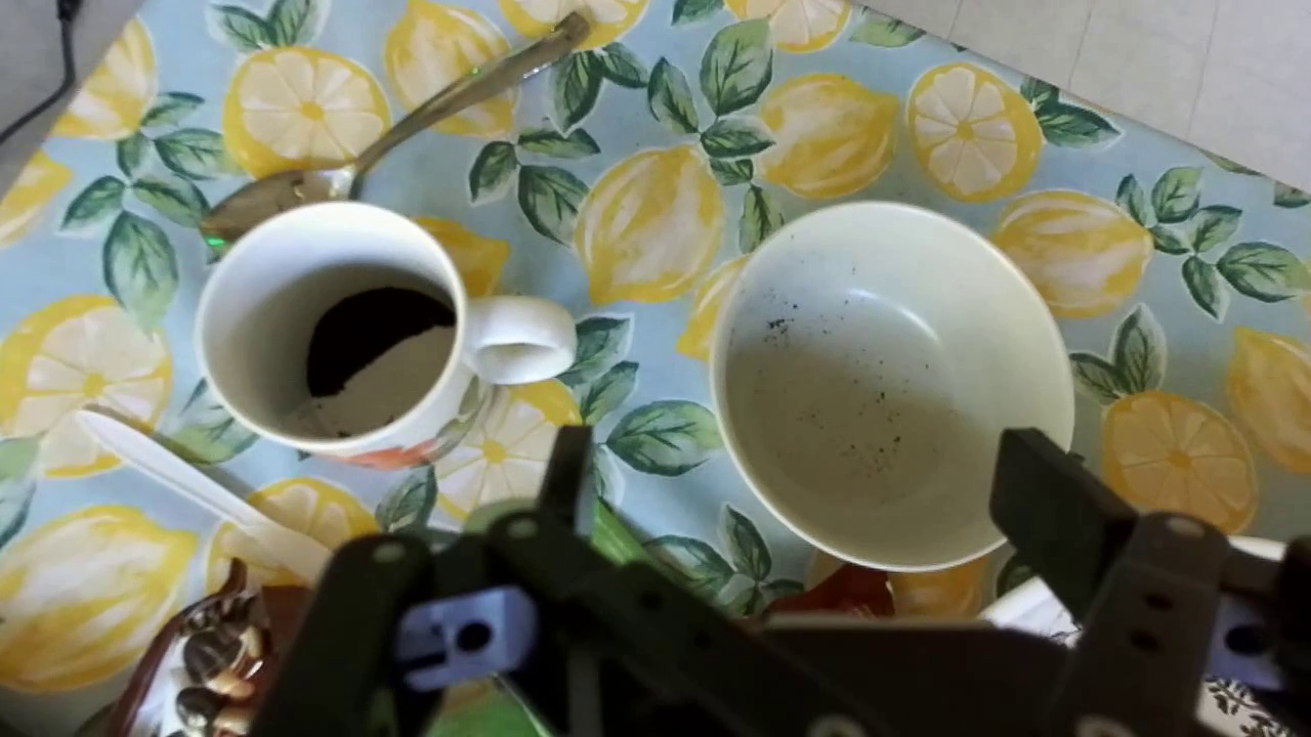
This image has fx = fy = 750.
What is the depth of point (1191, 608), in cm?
9.1
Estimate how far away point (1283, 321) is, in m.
0.39
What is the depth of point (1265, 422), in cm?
36.9
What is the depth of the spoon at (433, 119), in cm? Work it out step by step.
Actual span ≈ 19.7 cm
Edge pixels: (206, 240), (580, 42)
Apparent span = sqrt((580 - 206)^2 + (240 - 42)^2) = 423 px
Depth = focal length * actual span / apparent span = 750 * 19.7 / 423 = 34.9 cm
